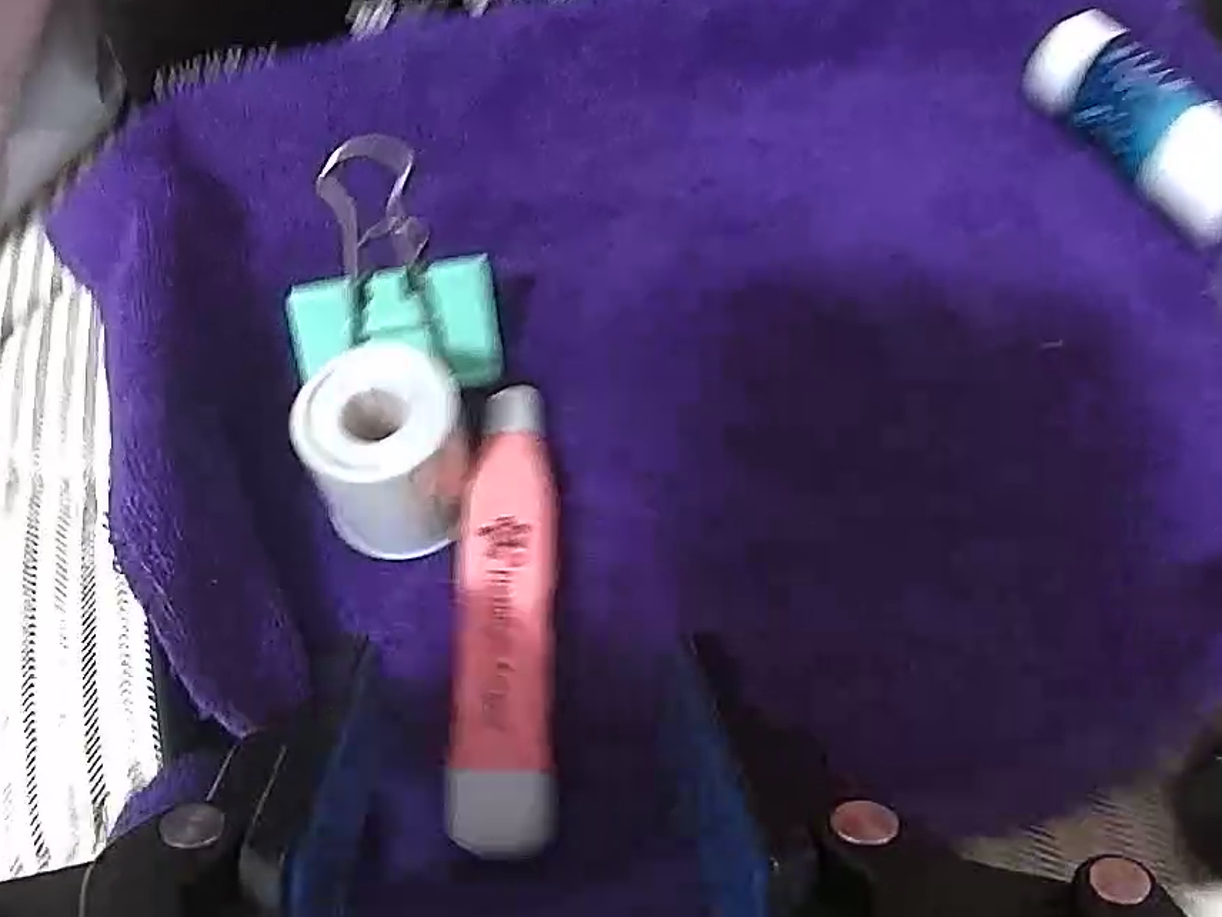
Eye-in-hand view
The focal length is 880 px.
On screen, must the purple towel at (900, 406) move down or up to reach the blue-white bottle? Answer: Up
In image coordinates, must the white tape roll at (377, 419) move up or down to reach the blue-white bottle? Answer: Up
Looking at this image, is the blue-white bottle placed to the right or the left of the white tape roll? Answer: Right
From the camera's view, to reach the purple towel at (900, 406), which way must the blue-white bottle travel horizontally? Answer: Left
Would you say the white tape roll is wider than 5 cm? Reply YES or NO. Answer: NO
